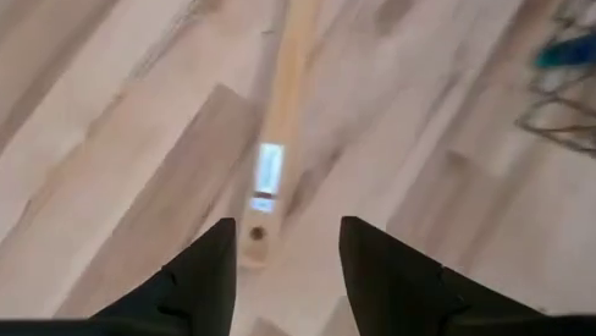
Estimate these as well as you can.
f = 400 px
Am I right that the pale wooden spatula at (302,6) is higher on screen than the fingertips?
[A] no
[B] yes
B
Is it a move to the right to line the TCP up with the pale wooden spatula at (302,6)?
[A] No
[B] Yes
B
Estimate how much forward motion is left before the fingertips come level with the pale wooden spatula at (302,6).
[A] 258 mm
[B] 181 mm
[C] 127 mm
B
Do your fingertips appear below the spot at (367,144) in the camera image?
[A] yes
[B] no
A
